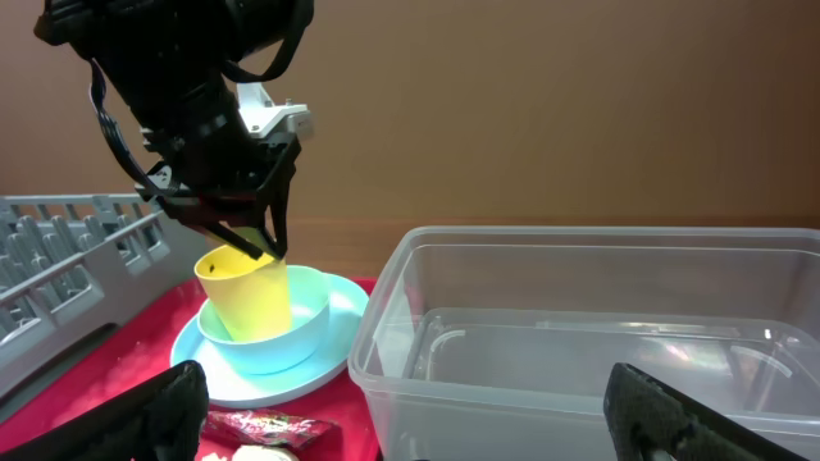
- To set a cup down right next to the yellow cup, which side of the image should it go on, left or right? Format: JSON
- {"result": "left"}
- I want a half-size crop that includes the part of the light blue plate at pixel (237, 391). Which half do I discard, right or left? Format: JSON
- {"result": "right"}
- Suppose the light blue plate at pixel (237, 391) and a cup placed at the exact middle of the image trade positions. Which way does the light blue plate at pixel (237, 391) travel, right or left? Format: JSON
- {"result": "right"}
